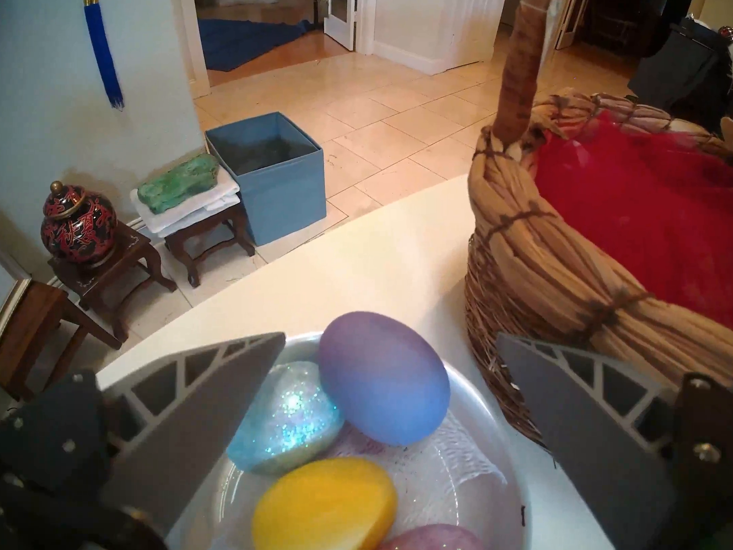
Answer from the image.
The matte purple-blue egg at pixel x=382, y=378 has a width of 5.2 cm.
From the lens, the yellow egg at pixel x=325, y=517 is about 9.5 cm away.
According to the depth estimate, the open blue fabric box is 108.1 cm from the camera.
